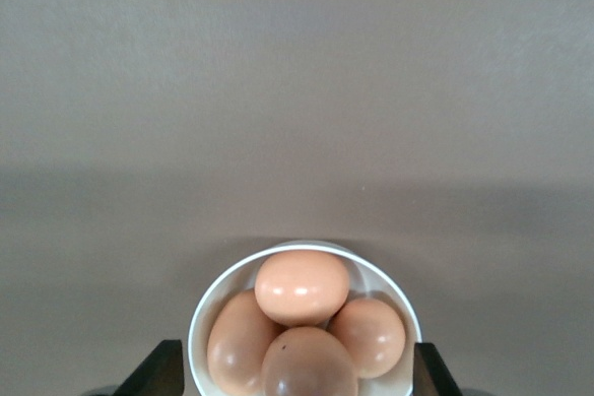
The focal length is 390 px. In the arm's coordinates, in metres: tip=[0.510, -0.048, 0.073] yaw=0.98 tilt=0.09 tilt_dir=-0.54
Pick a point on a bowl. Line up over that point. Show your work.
Bowl: at (384, 394)
Spot straight below the gripper: (303, 328)
Offset right in the image ≈ 0.041 m
Offset up in the image ≈ -0.051 m
Image right, in the arm's axes = (cos(yaw), sin(yaw)) = (cos(0.98), sin(0.98)) = (0.557, 0.830)
Image up, in the arm's axes = (-sin(yaw), cos(yaw)) = (-0.830, 0.557)
Move = offset right × image right + offset up × image up = 0.041 × (0.557, 0.830) + (-0.051) × (-0.830, 0.557) = (0.065, 0.006) m
Target = tip + move = (0.510, -0.048) + (0.065, 0.006) = (0.575, -0.042) m
Length of the move = √(0.065² + 0.006²) = 0.065 m
Lined up already (within 0.02 m)? 0.065 ≥ 0.02, so no
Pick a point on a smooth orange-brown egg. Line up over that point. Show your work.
Smooth orange-brown egg: at (369, 327)
Spot straight below the gripper: (303, 328)
Offset right in the image ≈ 0.032 m
Offset up in the image ≈ -0.009 m
Image right, in the arm's axes = (cos(yaw), sin(yaw)) = (cos(0.98), sin(0.98)) = (0.557, 0.830)
Image up, in the arm's axes = (-sin(yaw), cos(yaw)) = (-0.830, 0.557)
Move = offset right × image right + offset up × image up = 0.032 × (0.557, 0.830) + (-0.009) × (-0.830, 0.557) = (0.025, 0.022) m
Target = tip + move = (0.510, -0.048) + (0.025, 0.022) = (0.535, -0.026) m
Length of the move = √(0.025² + 0.022²) = 0.033 m
Lined up already (within 0.02 m)? 0.033 ≥ 0.02, so no
